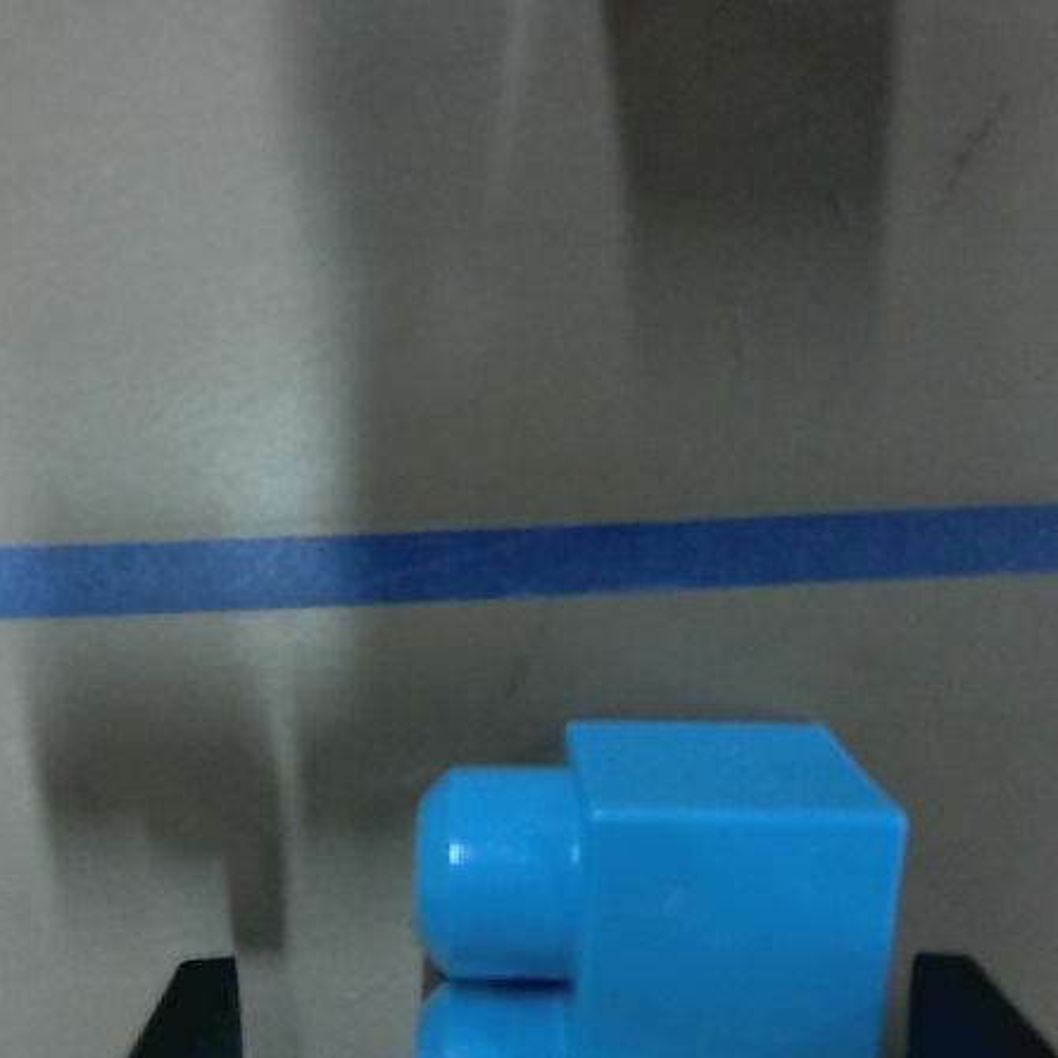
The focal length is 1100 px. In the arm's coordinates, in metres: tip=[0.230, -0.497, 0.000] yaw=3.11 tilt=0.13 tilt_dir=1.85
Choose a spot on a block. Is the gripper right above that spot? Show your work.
Block: pixel (678, 952)
Where the gripper would land: (579, 969)
Error right in the image ≈ 0.007 m
Error up in the image ≈ 0.022 m
Image right, in the arm's axes = (cos(yaw), sin(yaw)) = (cos(3.11), sin(3.11)) = (-1.000, 0.032)
Image up, in the arm's axes = (-sin(yaw), cos(yaw)) = (-0.032, -1.000)
Move = error right × image right + error up × image up = 0.007 × (-1.000, 0.032) + 0.022 × (-0.032, -1.000) = (-0.008, -0.022) m
Target = tip + move = (0.230, -0.497) + (-0.008, -0.022) = (0.222, -0.519) m
Length of the move = √((-0.008)² + (-0.022)²) = 0.023 m
Lined up (within 0.02 m)? 0.023 ≥ 0.02, so no
